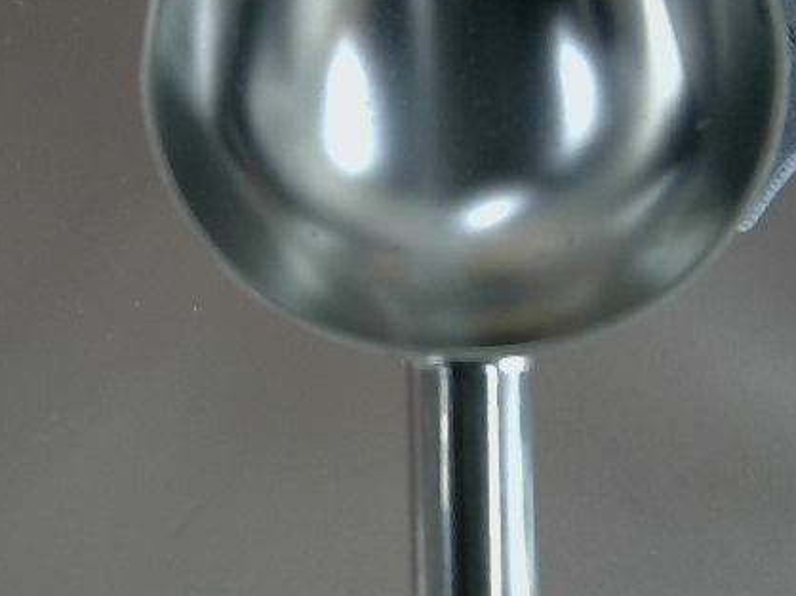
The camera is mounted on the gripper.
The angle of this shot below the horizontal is 67 deg.
